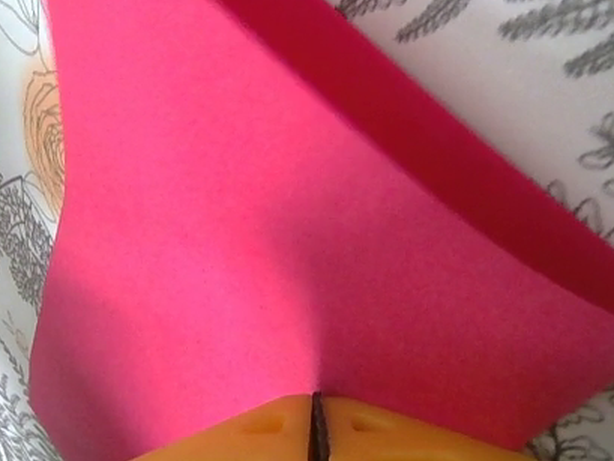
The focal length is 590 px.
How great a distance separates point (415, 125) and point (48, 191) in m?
0.10

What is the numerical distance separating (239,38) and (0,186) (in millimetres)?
113

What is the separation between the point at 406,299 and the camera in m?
0.08

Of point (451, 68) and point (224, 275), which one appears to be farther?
point (224, 275)

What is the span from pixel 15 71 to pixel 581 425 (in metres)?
0.13

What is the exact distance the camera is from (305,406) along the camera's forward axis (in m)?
0.08

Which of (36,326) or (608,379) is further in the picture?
(36,326)

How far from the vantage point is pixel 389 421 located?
0.08 metres

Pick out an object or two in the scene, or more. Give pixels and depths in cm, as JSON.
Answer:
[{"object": "sheet", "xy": [281, 210], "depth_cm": 8.6}]

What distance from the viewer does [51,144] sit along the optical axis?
0.13 metres

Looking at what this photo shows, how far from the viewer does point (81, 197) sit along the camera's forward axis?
0.12m

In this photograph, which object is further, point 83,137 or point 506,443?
point 83,137

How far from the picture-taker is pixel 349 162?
0.245 feet

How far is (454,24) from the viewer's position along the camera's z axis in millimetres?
59

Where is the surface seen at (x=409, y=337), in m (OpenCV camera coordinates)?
(0.013, 0.014, 0.078)

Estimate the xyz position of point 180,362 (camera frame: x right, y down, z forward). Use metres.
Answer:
(-0.025, 0.027, 0.121)

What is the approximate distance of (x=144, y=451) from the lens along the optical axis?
148 millimetres
